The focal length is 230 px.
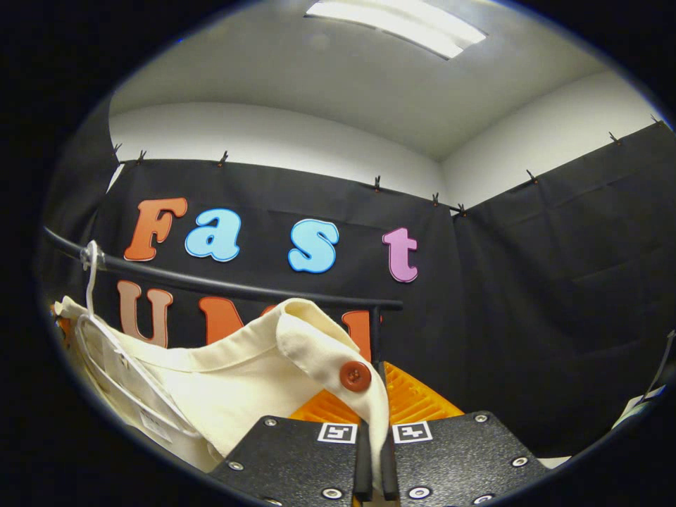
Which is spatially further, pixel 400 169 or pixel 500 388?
pixel 400 169

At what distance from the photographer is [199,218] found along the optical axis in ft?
2.688

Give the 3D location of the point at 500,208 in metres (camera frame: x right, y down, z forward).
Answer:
(0.895, -0.301, 1.001)

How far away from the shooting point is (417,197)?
1.207 meters

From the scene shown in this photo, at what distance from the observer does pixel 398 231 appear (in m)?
1.069

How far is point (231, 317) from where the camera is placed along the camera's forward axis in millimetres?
723

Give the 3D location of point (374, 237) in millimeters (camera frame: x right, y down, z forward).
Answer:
(166, -83, 1027)

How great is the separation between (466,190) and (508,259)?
1.193 metres

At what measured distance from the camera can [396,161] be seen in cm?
205.9

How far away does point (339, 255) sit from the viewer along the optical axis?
3.106ft

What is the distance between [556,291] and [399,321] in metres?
0.723

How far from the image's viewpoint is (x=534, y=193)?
803mm

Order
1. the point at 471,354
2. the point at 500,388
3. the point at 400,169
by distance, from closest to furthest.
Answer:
the point at 500,388, the point at 471,354, the point at 400,169

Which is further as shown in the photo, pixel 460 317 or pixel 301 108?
pixel 301 108

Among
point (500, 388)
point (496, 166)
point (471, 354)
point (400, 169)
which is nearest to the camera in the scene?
point (500, 388)

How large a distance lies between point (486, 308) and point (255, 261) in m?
1.082

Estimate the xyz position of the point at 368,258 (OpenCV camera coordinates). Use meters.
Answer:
(0.133, 0.026, 0.974)

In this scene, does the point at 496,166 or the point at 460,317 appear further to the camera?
the point at 496,166

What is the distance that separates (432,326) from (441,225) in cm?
63.4

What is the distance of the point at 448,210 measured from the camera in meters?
1.231

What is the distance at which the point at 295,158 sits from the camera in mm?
1663

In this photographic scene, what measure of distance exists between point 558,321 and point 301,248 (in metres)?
1.147

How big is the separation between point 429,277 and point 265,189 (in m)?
0.901
